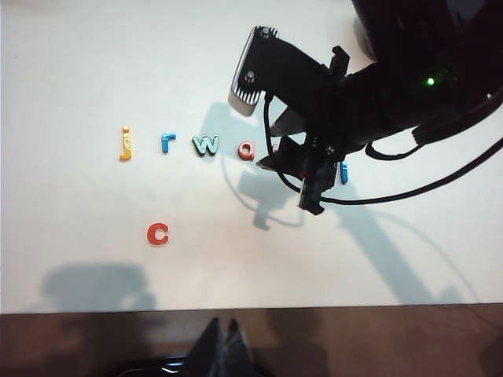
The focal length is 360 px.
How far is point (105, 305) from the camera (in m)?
0.36
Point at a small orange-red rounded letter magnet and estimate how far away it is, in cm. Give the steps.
Pixel: (156, 227)
Endpoints: (157, 223), (157, 245)
Span in pixels = 245 − 223 = 22 px
Actual span ≈ 2.4 cm
Depth = focal length × actual span ÷ span in pixels = 360 × 2.4 ÷ 22 = 39.3 cm
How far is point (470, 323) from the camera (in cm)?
116.4
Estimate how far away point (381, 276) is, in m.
0.45
